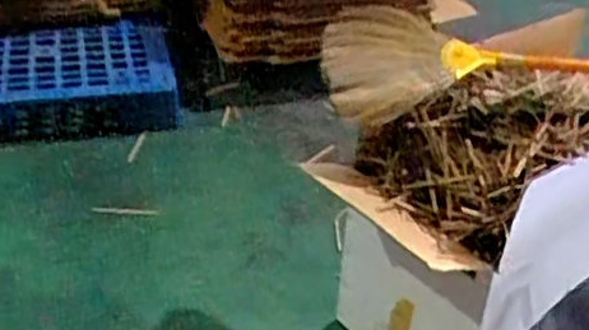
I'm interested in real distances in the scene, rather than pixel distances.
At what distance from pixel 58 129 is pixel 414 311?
5.122 feet

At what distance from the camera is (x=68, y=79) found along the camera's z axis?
2493 mm

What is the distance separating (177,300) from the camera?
74.75 inches

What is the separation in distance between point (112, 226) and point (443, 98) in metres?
0.849

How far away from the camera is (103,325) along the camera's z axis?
73.43 inches

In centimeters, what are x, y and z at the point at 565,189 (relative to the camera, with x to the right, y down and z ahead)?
(47.3, 4.2, 134.3)

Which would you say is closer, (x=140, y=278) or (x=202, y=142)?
(x=140, y=278)

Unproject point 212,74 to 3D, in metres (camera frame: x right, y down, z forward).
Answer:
(-0.302, -0.334, 2.953)

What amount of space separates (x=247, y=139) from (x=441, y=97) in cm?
84.8

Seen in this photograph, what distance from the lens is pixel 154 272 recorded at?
1.853m

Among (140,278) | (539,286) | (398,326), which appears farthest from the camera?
(140,278)

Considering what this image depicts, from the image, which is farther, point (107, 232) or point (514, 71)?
point (107, 232)

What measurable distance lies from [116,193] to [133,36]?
1.611 ft

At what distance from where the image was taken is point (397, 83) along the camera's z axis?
1.527 metres

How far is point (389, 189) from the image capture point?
4.766 ft

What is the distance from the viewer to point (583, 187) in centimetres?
137.6

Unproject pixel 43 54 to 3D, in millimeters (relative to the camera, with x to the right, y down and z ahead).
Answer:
(-749, -331, 2432)

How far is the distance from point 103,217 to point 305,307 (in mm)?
540

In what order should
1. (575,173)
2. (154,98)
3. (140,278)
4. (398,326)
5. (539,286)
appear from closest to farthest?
(575,173) → (539,286) → (398,326) → (140,278) → (154,98)

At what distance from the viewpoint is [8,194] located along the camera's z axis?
2.061m

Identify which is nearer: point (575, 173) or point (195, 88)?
point (575, 173)

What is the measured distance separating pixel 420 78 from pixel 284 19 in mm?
1390

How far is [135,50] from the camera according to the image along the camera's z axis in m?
2.423
